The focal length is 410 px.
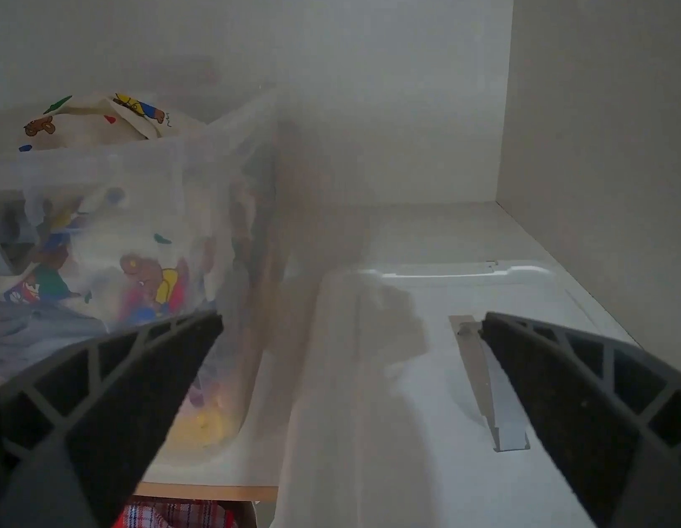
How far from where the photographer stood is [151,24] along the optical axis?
0.573 meters

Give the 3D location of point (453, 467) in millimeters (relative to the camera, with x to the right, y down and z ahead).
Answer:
(72, 133, 265)

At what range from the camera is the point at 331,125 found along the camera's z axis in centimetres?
65.7

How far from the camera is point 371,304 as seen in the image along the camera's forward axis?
1.409 feet

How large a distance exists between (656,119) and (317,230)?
18.01 inches

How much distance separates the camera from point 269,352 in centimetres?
38.8

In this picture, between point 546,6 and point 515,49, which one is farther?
point 515,49

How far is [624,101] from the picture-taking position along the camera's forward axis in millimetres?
355

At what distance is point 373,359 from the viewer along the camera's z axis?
0.360 metres

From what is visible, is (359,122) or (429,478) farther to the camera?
(359,122)

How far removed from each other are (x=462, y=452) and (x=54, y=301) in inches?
10.18

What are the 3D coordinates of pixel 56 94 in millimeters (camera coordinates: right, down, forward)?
(-491, -278, 620)

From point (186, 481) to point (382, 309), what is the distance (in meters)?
0.231

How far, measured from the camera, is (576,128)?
0.449m

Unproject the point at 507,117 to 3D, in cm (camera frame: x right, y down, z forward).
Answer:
(28.1, -24.2, 63.8)

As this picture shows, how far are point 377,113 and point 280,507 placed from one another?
572 millimetres

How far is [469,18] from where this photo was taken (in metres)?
0.576

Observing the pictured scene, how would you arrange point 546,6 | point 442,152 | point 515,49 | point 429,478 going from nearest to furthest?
point 429,478
point 546,6
point 515,49
point 442,152

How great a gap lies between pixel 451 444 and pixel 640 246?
26.7cm

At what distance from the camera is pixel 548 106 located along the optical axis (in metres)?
0.508

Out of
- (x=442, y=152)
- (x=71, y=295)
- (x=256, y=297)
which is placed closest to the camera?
(x=71, y=295)

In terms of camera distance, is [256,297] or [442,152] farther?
[442,152]

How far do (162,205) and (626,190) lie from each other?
420 millimetres
